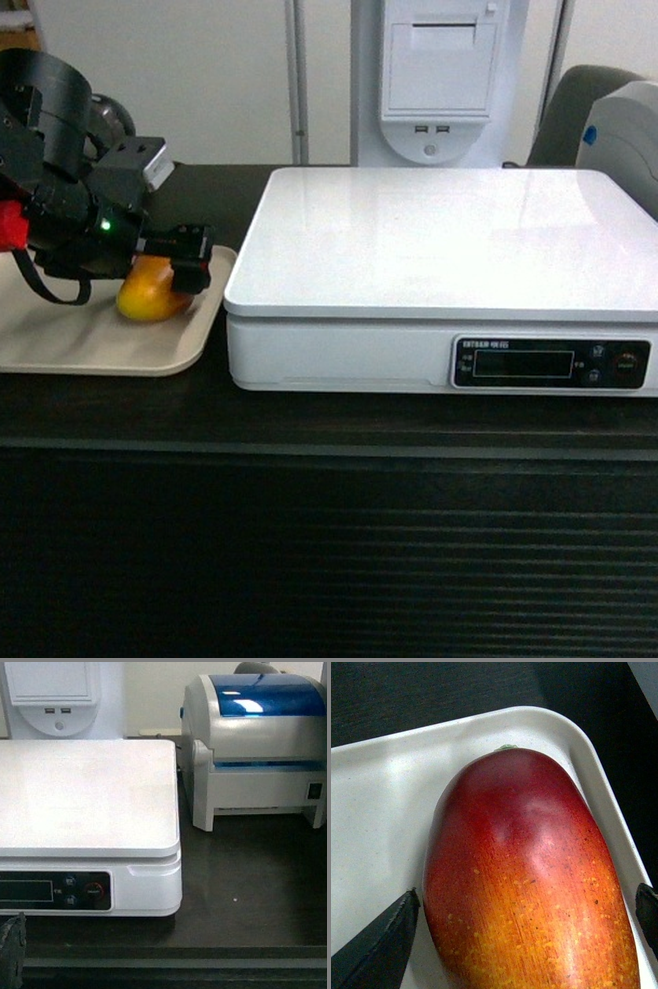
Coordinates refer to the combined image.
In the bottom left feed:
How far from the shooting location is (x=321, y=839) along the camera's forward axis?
1.811 ft

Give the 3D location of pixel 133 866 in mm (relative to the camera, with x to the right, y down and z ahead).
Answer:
(-26, 36, 377)

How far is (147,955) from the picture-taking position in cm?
39.2

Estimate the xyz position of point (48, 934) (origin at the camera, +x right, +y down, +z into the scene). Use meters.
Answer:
(-0.106, 0.100, 0.398)

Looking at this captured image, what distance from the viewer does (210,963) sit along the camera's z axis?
39.7 centimetres

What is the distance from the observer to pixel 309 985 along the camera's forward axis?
41.7cm

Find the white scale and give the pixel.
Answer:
[11, 794]

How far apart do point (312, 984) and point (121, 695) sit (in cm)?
48.4

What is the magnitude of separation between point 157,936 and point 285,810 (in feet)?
0.904

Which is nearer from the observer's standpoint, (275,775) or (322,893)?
(322,893)

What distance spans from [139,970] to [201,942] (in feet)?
0.210

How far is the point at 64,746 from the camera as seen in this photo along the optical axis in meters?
0.588

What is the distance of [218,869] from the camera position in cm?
49.6

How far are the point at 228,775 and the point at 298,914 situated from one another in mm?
183

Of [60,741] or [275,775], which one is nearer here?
[275,775]

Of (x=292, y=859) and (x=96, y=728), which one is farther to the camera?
(x=96, y=728)

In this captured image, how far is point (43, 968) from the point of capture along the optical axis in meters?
0.400

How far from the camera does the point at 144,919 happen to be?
418mm
